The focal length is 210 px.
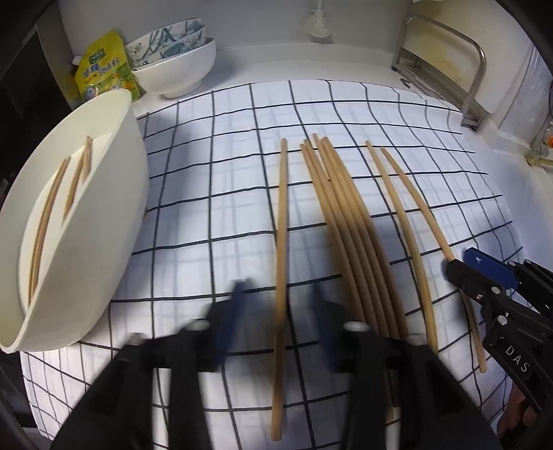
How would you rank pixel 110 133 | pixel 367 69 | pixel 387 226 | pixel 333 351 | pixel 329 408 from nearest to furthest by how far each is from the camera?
1. pixel 333 351
2. pixel 329 408
3. pixel 387 226
4. pixel 110 133
5. pixel 367 69

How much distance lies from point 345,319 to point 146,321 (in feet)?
0.423

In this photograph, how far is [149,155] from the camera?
19.2 centimetres

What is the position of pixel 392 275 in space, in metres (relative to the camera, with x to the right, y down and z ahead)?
(0.080, 0.030, 0.128)

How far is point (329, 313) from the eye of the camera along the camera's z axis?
89mm

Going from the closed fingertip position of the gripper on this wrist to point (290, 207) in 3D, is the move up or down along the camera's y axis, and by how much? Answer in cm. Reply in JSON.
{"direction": "up", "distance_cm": 5.3}

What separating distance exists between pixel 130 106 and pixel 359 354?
7.80 inches

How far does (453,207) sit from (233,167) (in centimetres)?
21.5

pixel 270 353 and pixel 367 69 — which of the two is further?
pixel 367 69

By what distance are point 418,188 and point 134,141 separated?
24.3 cm

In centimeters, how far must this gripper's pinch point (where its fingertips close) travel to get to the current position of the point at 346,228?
6.4

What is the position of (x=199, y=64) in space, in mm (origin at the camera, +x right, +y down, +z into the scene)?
(-105, -230, 210)

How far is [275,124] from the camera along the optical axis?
201mm

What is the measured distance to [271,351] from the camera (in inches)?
4.45

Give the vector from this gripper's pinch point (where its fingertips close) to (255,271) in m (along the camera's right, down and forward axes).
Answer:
(-0.013, -0.009, 0.005)

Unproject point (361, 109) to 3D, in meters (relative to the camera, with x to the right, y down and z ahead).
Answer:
(0.103, -0.149, 0.210)

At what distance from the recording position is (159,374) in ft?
0.335

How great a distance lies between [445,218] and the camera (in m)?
0.148

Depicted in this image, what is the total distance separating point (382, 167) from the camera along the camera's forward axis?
0.172m

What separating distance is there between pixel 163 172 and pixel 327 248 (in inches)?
6.42

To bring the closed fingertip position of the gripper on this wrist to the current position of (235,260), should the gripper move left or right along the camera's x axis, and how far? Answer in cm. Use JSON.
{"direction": "left", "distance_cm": 2.7}

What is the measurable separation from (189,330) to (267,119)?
20.8 cm

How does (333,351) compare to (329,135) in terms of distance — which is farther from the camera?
(329,135)

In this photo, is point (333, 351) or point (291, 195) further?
point (291, 195)

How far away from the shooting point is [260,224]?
0.493 ft

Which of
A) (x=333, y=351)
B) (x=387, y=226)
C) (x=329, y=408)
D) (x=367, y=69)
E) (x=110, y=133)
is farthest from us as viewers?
(x=367, y=69)

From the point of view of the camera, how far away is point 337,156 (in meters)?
0.175
